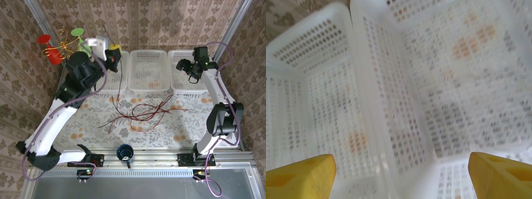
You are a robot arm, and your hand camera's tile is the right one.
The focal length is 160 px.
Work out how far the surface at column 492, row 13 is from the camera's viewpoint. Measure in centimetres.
27.3cm.

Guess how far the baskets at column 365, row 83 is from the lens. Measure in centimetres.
22.9cm.

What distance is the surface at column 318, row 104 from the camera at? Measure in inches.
15.5in.

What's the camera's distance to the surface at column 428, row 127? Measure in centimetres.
28.6cm.

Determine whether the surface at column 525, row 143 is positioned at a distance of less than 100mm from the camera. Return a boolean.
False

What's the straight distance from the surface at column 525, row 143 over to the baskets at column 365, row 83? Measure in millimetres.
245mm.

